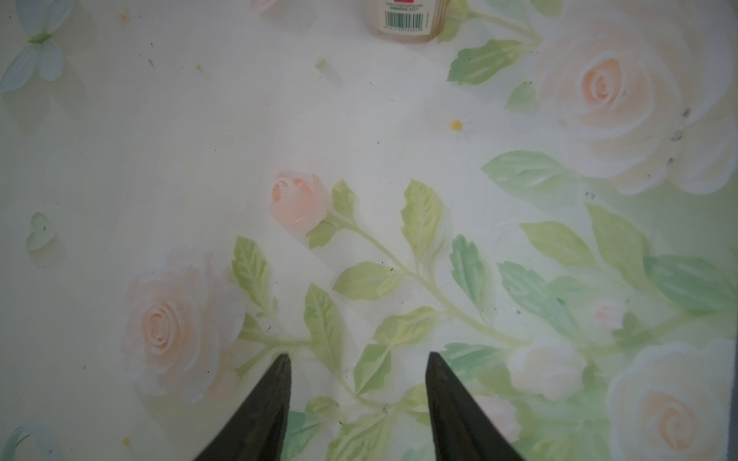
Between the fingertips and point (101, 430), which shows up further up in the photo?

The fingertips are further up in the photo.

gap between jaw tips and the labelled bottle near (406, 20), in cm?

It's 20.2 cm.

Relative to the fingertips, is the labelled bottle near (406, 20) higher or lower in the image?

The labelled bottle near (406, 20) is higher in the image.

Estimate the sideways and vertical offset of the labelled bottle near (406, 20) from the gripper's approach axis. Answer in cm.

The gripper should go 3.1 cm to the right and 12.4 cm up.

